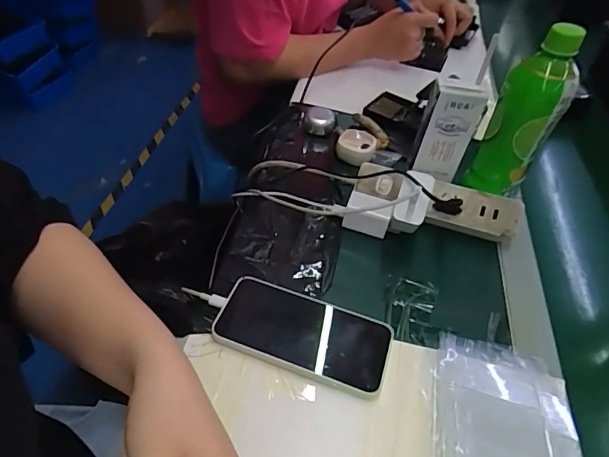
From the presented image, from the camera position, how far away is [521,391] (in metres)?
0.372

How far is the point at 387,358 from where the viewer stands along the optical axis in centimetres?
39.4

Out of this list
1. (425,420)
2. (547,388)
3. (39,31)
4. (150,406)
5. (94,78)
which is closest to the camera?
(150,406)

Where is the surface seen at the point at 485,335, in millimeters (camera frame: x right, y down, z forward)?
(170, 102, 428)

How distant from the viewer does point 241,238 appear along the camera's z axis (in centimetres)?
49.2

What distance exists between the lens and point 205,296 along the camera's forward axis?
0.423 meters

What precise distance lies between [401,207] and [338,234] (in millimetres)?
88

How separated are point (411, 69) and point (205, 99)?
39.6 cm

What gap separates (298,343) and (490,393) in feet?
0.535

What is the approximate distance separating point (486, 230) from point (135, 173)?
139.0cm

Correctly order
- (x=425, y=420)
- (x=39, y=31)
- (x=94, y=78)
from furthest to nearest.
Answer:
(x=94, y=78) → (x=39, y=31) → (x=425, y=420)

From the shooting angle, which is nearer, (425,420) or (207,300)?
(425,420)

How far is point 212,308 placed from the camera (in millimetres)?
417

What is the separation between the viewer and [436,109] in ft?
1.650

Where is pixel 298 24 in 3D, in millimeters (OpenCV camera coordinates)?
(-12, -312, 687)

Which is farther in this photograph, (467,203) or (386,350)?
(467,203)

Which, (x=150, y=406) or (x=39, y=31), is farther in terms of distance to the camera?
(x=39, y=31)

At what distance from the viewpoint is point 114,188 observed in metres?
1.525

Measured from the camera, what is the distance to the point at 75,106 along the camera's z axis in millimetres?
1827

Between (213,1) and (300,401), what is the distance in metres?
0.598

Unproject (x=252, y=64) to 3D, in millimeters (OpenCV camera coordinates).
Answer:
(-82, -251, 679)

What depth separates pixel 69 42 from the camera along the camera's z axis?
153.5 centimetres

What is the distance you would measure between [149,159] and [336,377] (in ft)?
4.633
